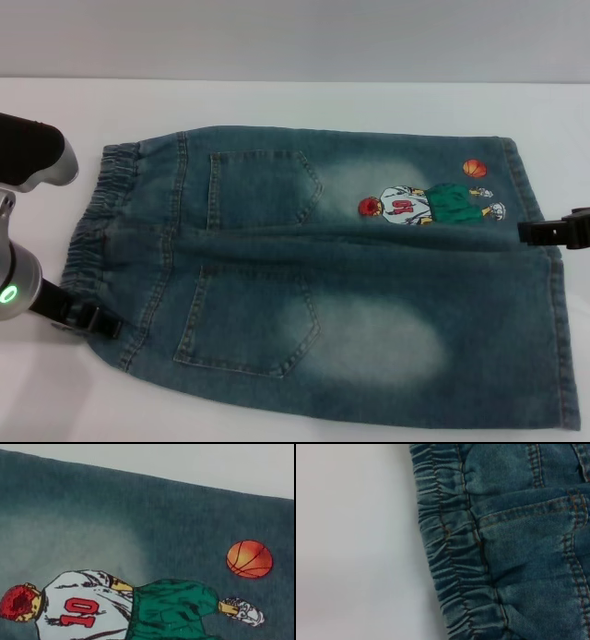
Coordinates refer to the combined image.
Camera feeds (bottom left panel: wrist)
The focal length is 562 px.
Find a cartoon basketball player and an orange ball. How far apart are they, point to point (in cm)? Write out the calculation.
Cartoon basketball player: at (136, 622), depth ≈ 33.4 cm
Orange ball: at (249, 558), depth ≈ 34.9 cm
Difference in the image plane ≈ 8.0 cm
Depth difference = 34.9 - 33.4 = 1.5 cm
Straight-line distance = √(difference in the image plane² + depth difference²) = √(8.0² + 1.5²) = 8.1 cm
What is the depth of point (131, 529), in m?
0.375
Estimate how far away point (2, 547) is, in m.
0.380
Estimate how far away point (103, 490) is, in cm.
39.7
